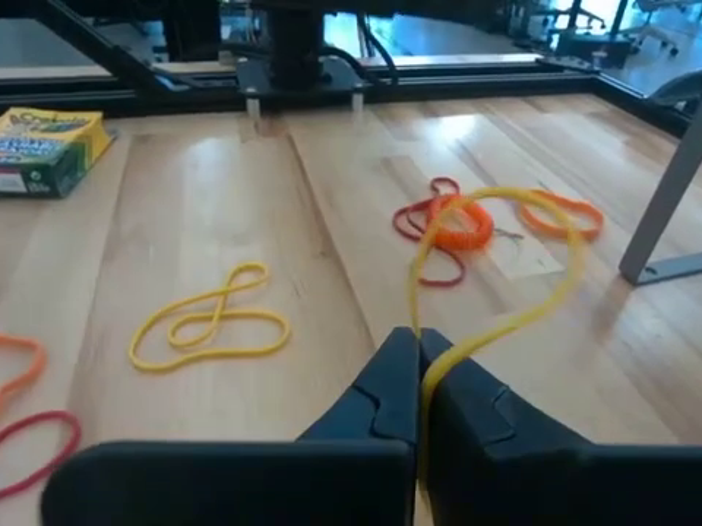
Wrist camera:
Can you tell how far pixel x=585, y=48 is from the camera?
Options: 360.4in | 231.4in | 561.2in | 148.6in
148.6in
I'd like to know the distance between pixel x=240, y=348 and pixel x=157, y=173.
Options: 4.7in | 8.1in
8.1in
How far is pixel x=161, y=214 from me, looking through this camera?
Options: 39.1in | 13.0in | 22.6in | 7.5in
13.0in
